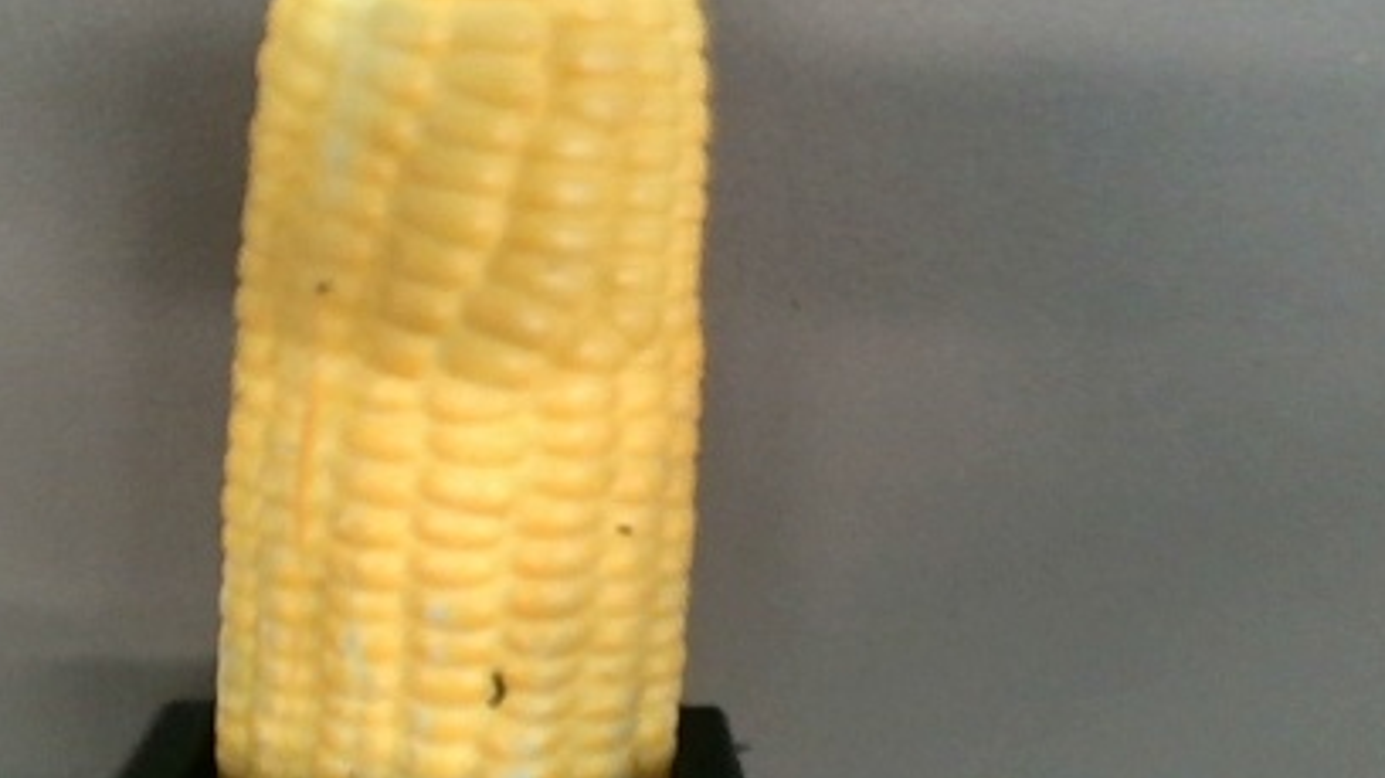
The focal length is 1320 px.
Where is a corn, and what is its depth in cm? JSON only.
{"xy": [456, 528], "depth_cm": 12.0}
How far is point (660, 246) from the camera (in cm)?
12.2
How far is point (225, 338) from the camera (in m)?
0.153
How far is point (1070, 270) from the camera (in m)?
0.161
